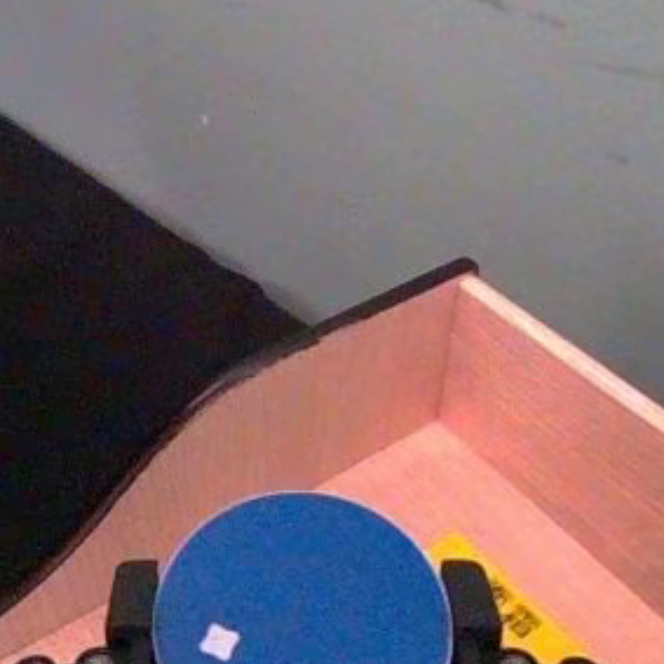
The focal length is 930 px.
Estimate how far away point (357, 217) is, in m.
0.39
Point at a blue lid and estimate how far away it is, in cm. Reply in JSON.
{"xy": [301, 629], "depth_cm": 14.3}
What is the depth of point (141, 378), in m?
0.42
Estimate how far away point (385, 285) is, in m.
0.39
